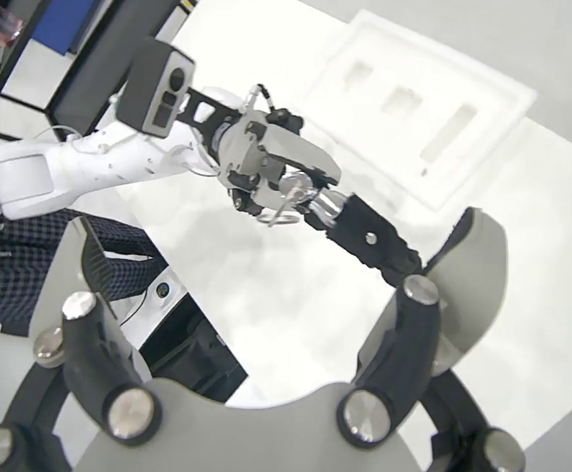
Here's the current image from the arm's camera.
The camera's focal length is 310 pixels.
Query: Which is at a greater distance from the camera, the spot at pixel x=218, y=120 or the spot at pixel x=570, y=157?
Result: Of the spot at pixel x=218, y=120 and the spot at pixel x=570, y=157, the more distant from the viewpoint is the spot at pixel x=570, y=157.
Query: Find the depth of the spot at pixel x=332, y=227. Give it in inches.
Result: The spot at pixel x=332, y=227 sits 8.2 inches from the camera.
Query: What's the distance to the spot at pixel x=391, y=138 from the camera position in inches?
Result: In camera coordinates, the spot at pixel x=391, y=138 has a depth of 18.9 inches.
